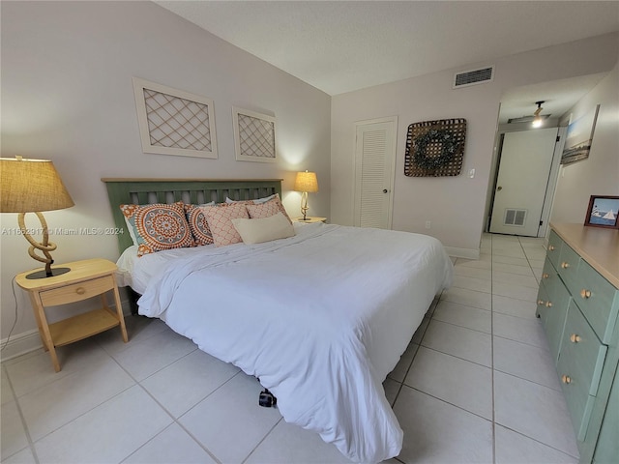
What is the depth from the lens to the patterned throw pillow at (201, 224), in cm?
220.1
